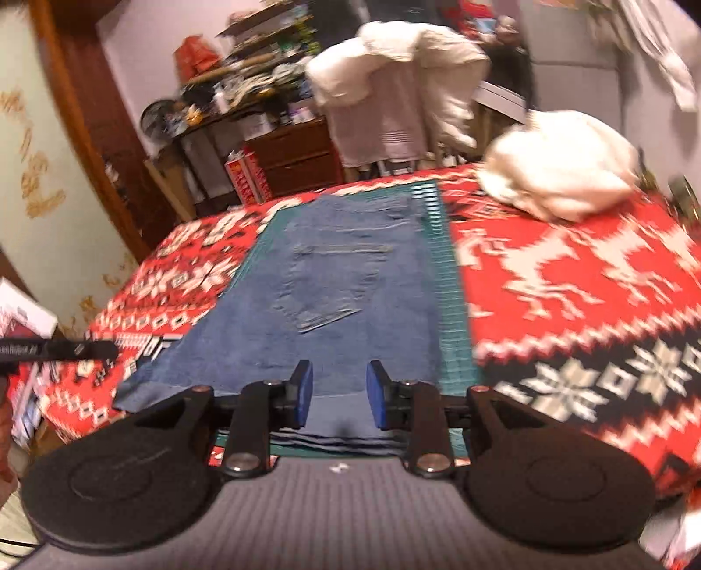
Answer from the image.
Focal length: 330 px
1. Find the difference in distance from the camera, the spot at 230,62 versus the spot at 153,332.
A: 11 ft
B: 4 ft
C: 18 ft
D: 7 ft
B
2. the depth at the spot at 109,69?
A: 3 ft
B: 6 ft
B
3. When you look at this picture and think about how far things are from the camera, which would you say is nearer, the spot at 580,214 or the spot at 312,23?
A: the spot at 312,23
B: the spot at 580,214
B
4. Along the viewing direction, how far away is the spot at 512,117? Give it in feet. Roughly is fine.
4 ft
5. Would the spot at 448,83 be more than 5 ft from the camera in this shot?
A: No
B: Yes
A
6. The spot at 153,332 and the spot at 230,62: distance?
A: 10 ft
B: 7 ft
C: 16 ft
B
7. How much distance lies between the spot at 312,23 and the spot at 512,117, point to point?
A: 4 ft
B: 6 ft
A
